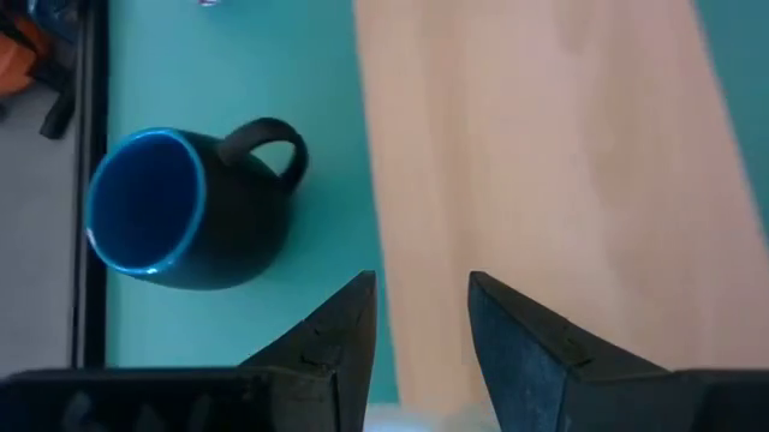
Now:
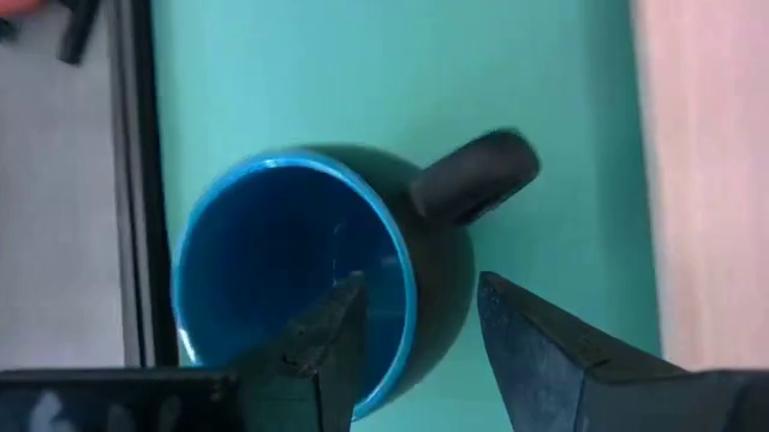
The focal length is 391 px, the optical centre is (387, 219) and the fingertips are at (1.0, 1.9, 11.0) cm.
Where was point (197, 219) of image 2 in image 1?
[99, 181]
